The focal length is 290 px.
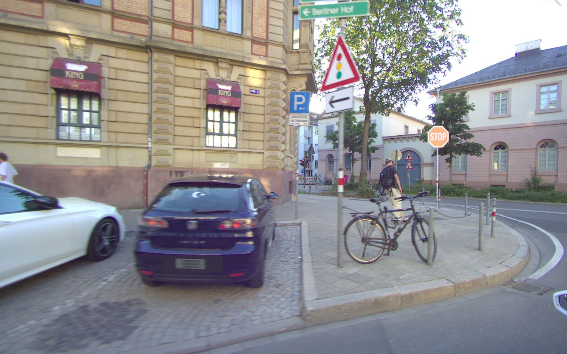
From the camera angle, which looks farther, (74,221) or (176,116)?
(176,116)

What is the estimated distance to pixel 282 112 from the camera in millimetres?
11425

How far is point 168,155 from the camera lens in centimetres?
967

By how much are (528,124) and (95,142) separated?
29.7m

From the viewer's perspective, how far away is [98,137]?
9.01m

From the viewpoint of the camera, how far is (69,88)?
8.75 metres

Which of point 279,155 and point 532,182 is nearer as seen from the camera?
point 279,155

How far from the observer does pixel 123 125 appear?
927cm

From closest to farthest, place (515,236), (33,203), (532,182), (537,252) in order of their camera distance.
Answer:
(33,203)
(537,252)
(515,236)
(532,182)

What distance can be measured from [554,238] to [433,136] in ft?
21.5

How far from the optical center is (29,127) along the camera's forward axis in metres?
8.35

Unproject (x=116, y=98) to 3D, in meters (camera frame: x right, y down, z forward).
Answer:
(-5.32, -2.45, 9.17)

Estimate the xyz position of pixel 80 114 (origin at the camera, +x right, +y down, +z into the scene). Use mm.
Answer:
(-6251, -1909, 8865)

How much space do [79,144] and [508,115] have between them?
29953mm

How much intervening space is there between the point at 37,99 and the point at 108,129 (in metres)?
1.93

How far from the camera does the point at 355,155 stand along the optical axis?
1380 inches

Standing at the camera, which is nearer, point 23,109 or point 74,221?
point 74,221

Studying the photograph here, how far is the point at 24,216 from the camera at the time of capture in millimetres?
3518

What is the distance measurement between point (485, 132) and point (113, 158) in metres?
28.7

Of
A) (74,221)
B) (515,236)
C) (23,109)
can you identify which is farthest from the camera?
(23,109)

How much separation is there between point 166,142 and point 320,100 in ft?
22.5

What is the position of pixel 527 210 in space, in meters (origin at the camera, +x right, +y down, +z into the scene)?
(9.75, 1.22, 11.73)

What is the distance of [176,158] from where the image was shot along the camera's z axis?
32.4 feet
